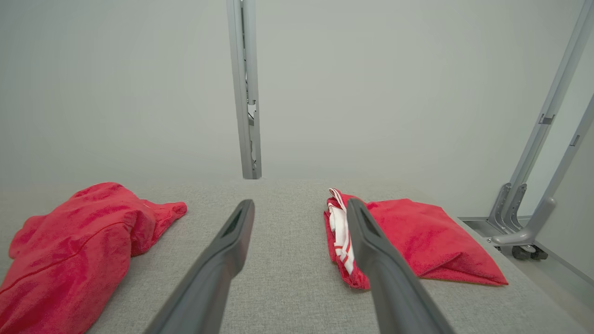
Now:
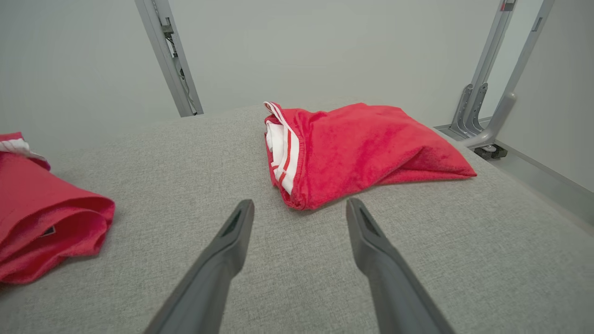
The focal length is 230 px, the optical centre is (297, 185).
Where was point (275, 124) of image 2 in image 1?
[336, 207]
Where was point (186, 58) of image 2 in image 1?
[258, 129]
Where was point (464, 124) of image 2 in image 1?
[502, 219]
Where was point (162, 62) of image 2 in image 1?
[239, 130]
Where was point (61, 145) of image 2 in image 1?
[140, 178]
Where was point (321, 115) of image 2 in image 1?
[373, 205]
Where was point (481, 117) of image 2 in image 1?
[519, 214]
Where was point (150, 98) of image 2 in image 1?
[221, 154]
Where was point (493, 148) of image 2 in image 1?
[533, 249]
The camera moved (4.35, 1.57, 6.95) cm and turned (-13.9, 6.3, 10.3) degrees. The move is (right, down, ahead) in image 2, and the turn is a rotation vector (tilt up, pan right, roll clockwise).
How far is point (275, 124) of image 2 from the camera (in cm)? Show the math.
Same point in image 1: (336, 207)
Lens distortion: small
With the camera's turn undone = (336, 207) rotated by (13.9, -6.3, -10.3) degrees = (309, 146)
Parallax in x = 309 − 275 = 34 px
Pixels from centre = 309 − 297 = 12 px
Depth = (focal length × move right − pixels from centre × move ahead) ÷ parallax = (230 × 4.35 − 12 × 6.95) ÷ 34 = (1000.5 − 83.4) ÷ 34 = 917.1 ÷ 34 = 27.0 cm
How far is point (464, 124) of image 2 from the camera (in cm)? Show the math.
Same point in image 1: (502, 219)
Lens distortion: small
With the camera's turn undone = (502, 219) rotated by (13.9, -6.3, -10.3) degrees = (460, 130)
Parallax in y = 130 − 124 = 6 px, too small to triangulate
Estimated depth ≈ 97.7 cm
